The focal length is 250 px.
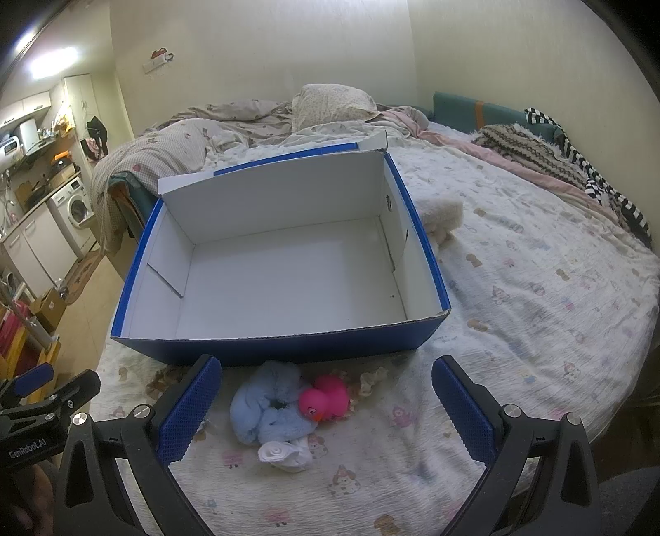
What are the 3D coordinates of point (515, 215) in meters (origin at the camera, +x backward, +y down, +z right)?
(-0.434, -0.157, 0.413)

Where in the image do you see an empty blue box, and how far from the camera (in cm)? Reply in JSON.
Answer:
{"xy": [289, 342], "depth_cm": 19.8}

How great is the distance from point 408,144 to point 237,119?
1.059 meters

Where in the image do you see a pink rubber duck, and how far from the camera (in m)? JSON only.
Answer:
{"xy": [324, 398], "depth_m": 0.212}

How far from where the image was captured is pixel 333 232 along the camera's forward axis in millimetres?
384

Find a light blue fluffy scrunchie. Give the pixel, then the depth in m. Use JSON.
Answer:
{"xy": [268, 404], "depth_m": 0.217}

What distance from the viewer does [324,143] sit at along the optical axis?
845 mm

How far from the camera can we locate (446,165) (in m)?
0.679

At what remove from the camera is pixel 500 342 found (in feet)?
0.838

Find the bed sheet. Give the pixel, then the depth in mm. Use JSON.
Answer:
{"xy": [536, 297], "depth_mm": 276}

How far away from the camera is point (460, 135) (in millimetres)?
982

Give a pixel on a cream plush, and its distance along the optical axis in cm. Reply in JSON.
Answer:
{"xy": [444, 217], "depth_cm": 34.8}

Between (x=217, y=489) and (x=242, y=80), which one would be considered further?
(x=242, y=80)

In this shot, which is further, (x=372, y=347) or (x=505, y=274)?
(x=505, y=274)

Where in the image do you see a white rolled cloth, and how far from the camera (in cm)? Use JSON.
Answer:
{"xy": [285, 452], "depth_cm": 16.3}

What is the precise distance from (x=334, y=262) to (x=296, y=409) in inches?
8.14

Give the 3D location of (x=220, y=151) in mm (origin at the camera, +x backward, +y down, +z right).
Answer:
(-965, -610, -489)

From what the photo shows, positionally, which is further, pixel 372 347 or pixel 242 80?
pixel 242 80

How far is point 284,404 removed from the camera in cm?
22.1

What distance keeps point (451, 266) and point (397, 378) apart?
0.195m

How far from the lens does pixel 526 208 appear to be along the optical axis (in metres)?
0.456

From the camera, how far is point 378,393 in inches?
9.66

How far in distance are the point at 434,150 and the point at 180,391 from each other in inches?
40.08
